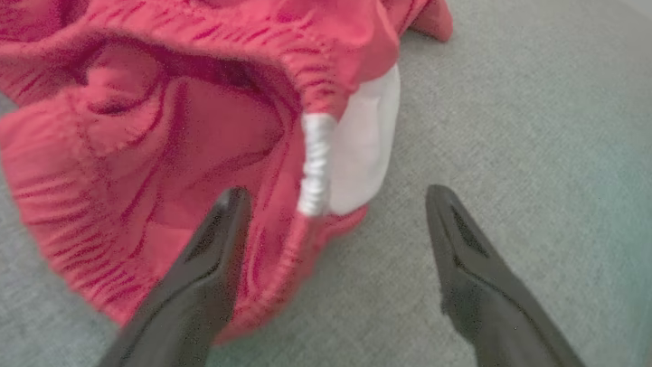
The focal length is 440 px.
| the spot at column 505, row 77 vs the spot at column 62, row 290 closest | the spot at column 62, row 290 |
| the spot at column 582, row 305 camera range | 16 cm |
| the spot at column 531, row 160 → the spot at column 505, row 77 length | 7 cm |
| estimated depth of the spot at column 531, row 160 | 21 cm |
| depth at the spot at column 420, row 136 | 20 cm |
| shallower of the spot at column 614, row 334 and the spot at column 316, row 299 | the spot at column 316, row 299 |
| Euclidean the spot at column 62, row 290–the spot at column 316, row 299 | 7 cm |
